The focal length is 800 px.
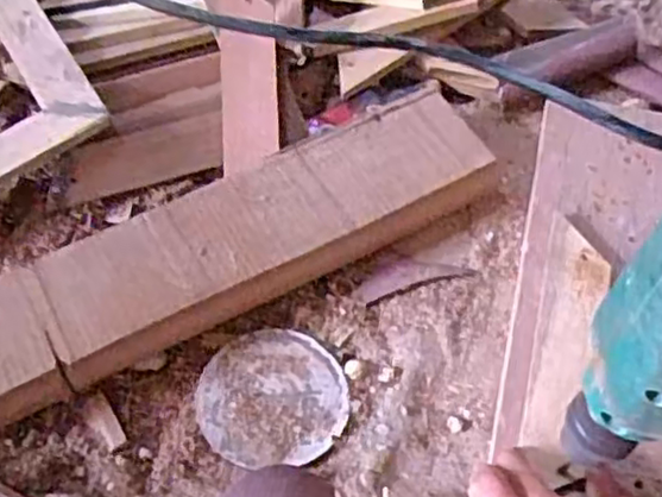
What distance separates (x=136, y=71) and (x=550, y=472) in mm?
362

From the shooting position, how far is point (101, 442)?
42.7 cm

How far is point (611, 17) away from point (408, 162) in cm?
21.8

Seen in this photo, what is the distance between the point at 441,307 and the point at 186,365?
15.3cm

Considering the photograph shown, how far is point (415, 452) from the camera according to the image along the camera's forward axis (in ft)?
1.42

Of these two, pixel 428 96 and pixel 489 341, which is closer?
pixel 489 341

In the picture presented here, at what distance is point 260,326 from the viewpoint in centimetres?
46.7

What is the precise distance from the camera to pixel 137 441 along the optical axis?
42.9cm

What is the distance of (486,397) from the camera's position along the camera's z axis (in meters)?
0.45

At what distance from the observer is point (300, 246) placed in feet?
1.51

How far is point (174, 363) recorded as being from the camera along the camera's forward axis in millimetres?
455

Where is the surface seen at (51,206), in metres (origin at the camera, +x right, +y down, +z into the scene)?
(-0.175, -0.026, 0.495)

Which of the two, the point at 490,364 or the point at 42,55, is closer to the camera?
the point at 490,364

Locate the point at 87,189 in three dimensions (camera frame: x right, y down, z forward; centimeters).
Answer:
(-15.4, -3.7, 50.0)

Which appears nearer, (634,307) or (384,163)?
(634,307)

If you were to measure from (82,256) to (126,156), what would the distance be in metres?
0.08

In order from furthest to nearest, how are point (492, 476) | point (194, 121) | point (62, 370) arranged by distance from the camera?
point (194, 121) → point (62, 370) → point (492, 476)

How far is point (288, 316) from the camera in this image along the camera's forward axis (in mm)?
471

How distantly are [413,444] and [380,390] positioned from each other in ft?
0.11

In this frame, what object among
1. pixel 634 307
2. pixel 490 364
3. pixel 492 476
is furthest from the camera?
pixel 490 364

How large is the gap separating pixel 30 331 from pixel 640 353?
11.98 inches

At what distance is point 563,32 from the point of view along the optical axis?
572 mm

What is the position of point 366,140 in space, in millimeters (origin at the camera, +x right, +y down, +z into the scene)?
(22, -68, 502)
